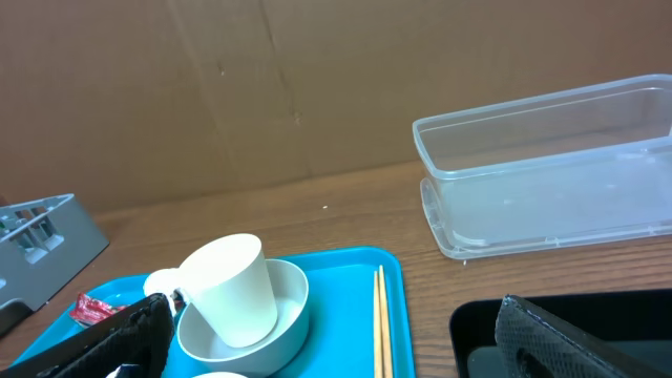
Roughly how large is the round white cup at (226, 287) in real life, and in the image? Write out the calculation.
Physical size: about 10.2 cm
Opposite edges: (215, 241), (240, 347)
Apparent size = sqrt((240 - 215)^2 + (347 - 241)^2) = 109 px
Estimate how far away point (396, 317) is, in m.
0.310
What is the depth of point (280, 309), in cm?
34.8
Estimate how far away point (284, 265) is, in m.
0.348
